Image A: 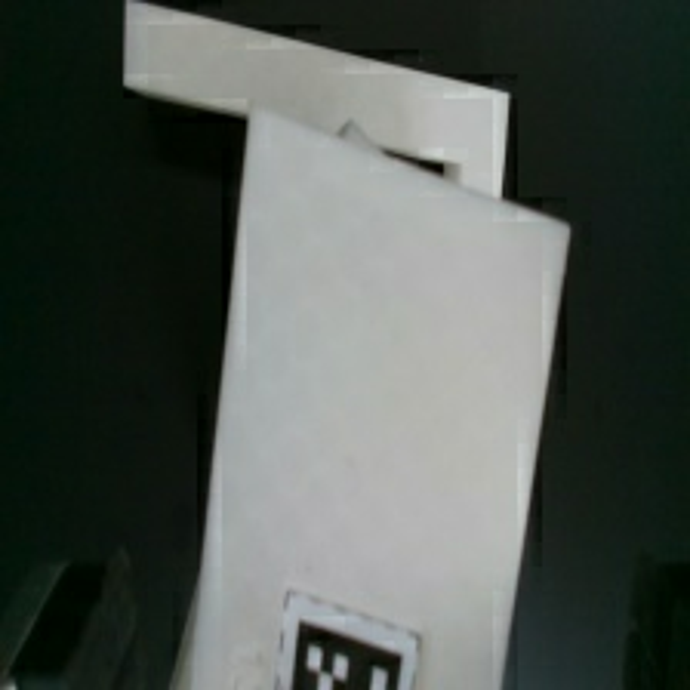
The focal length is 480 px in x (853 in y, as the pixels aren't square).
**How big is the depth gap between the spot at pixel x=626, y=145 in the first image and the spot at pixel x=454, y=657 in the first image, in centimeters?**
16.9 centimetres.

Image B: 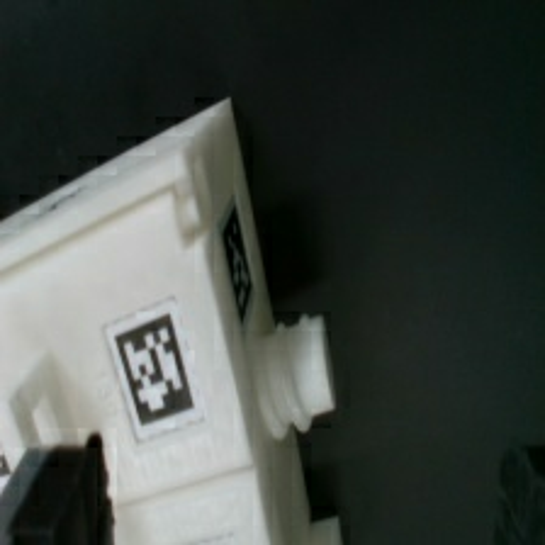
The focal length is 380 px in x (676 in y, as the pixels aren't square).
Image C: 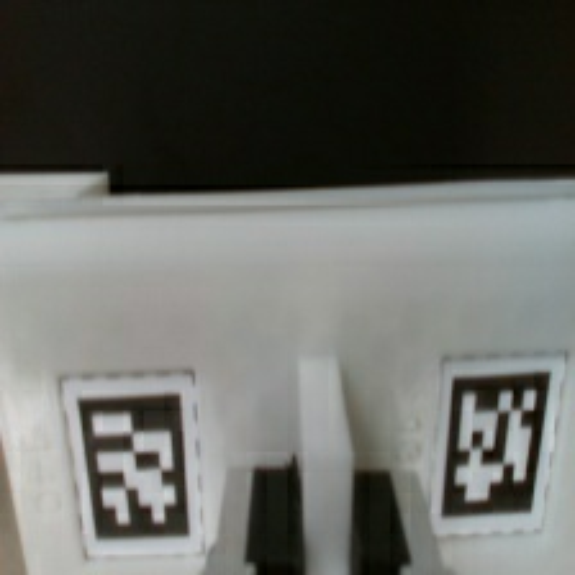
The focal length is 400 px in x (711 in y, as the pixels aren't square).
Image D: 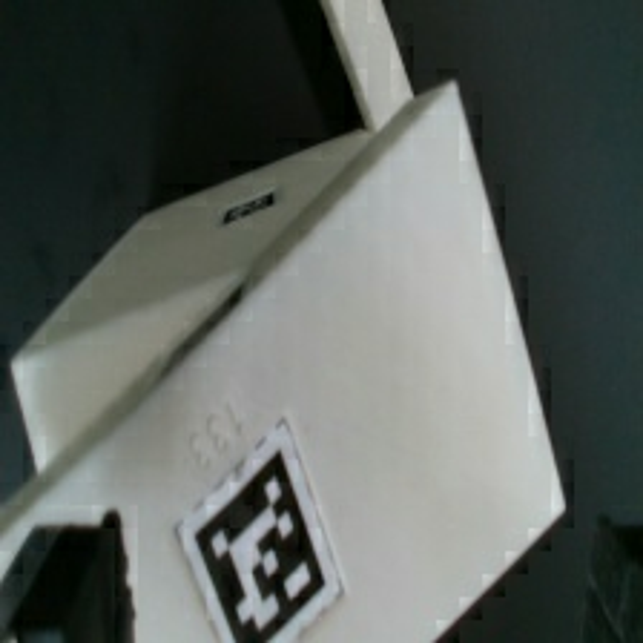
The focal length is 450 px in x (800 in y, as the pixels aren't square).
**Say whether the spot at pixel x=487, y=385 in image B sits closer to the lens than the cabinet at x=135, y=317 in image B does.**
No.

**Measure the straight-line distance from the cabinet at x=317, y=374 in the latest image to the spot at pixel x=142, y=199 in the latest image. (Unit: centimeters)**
18.7 centimetres.

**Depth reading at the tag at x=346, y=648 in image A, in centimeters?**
9.0 centimetres.

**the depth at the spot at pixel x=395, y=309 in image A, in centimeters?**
8.6 centimetres.

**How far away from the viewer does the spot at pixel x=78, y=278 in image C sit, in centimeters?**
10.2 centimetres.

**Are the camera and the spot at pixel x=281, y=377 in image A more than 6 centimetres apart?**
Yes.

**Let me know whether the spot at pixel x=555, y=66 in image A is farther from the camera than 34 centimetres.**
No.

